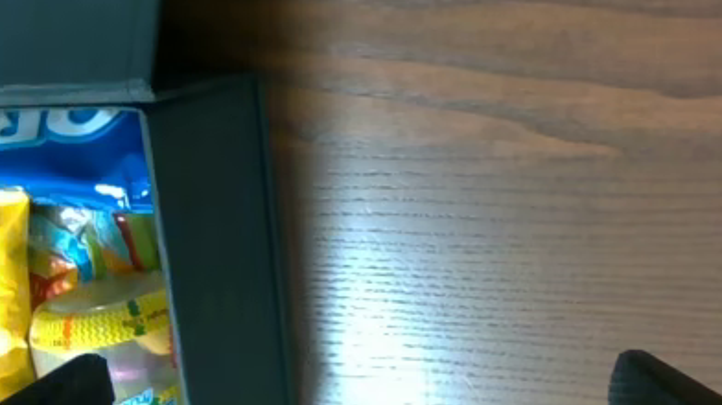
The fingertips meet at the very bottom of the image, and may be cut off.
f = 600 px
The distance separating the blue wrapper seen at column 65, row 153 from the fingertips is 5.8 inches.
